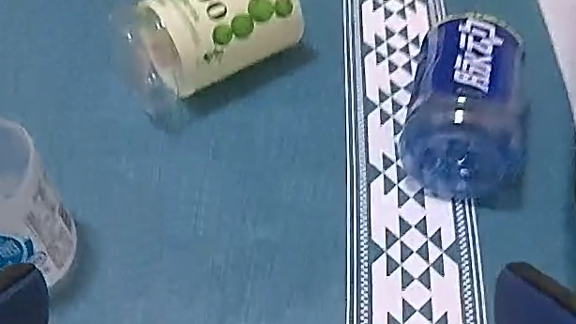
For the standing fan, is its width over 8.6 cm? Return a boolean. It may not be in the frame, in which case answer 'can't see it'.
can't see it

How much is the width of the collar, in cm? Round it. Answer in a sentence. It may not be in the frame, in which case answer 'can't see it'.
can't see it

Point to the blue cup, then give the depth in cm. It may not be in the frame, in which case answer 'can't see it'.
(x=469, y=105), 34 cm

